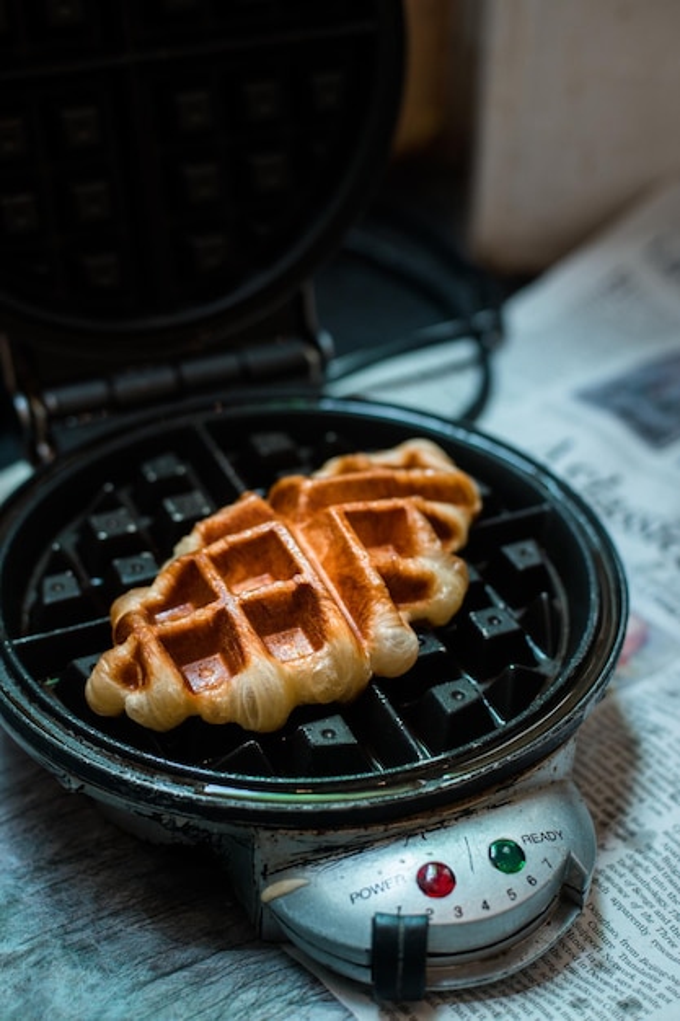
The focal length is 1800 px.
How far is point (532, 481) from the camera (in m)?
0.695
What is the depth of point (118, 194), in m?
0.732
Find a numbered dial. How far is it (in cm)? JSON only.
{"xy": [445, 883], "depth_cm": 55.8}
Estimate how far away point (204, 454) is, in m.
0.715
